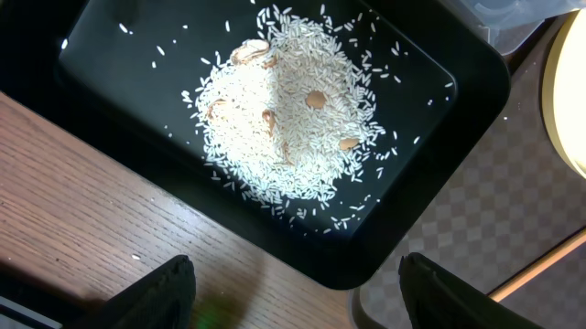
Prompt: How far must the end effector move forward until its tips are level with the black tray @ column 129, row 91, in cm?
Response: 13.7 centimetres.

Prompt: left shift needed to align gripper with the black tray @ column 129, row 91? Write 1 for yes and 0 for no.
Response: 1

